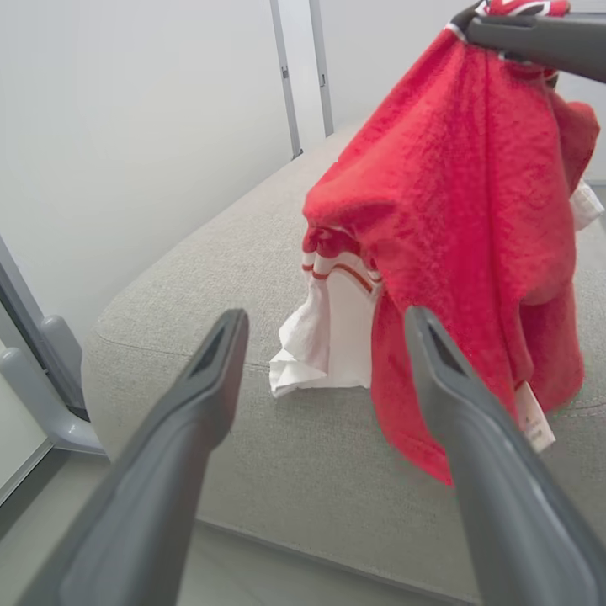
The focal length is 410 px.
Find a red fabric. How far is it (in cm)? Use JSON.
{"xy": [440, 196], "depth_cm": 17.4}
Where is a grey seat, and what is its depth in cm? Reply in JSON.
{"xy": [313, 489], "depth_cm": 34.4}
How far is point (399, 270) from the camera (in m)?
0.17
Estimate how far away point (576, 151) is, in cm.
18.2
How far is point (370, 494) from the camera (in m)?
0.32
